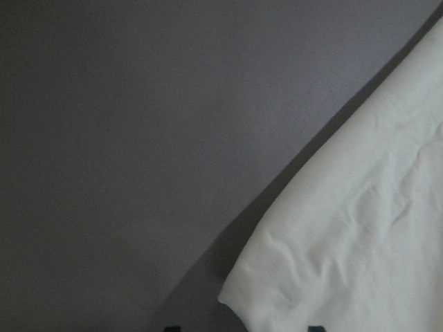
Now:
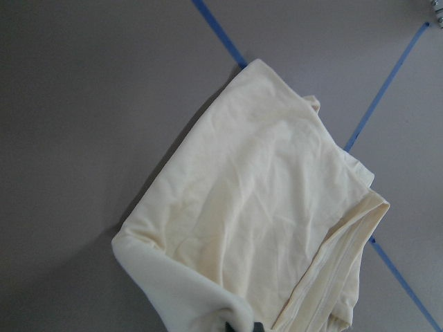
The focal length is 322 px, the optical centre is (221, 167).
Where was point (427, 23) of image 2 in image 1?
out of view
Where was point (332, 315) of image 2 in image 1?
out of view
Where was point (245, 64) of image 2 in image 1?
out of view
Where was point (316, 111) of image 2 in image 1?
out of view
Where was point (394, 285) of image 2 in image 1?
out of view
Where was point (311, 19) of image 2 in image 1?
out of view
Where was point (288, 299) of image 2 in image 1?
out of view
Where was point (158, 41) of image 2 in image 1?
out of view
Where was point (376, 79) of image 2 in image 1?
out of view
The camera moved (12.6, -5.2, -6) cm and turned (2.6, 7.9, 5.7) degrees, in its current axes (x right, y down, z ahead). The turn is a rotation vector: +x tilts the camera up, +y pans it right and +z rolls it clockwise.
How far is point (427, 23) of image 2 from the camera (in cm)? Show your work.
Match in image 1: out of view, so can't triangulate
Depth by eye ≈ 52.9 cm
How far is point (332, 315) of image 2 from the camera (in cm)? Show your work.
Match in image 1: out of view, so can't triangulate
Depth by eye ≈ 39.0 cm
